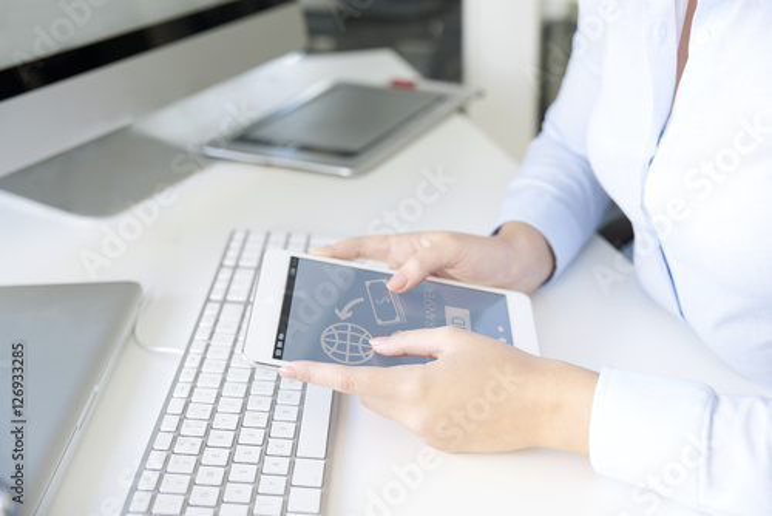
1. If I drew a straight line from the white tablet at column 368, row 312 to the keyboard key at column 315, row 422, how long would it be?
Approximately 87mm.
2. From the image, estimate how long the white tablet at column 368, row 312 really is.
Approximately 190mm.
